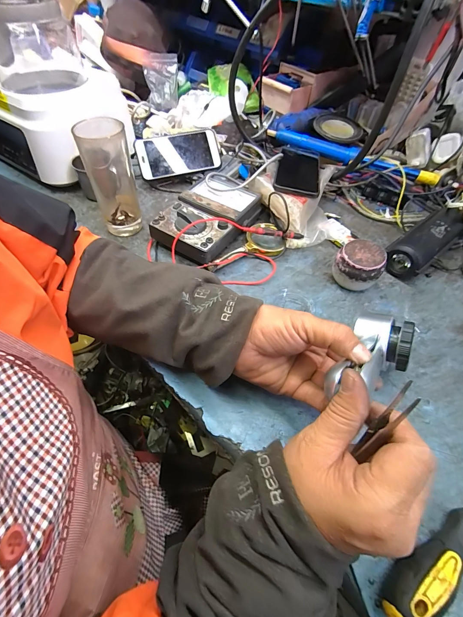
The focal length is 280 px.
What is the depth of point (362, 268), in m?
0.373
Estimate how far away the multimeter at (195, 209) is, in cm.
46.2
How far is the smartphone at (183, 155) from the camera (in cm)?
54.6
